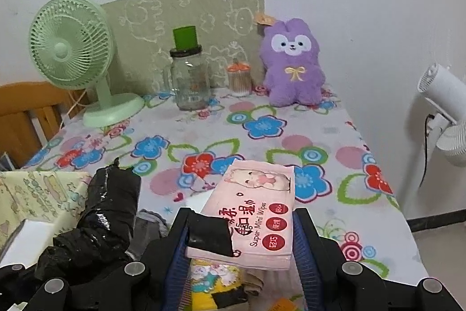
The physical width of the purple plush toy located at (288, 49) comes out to 12.0 centimeters.
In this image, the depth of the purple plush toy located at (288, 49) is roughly 57.4 centimeters.
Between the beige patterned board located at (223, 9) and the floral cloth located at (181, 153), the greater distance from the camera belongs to the beige patterned board.
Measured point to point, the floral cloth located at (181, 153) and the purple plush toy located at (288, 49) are 32.1 centimeters apart.
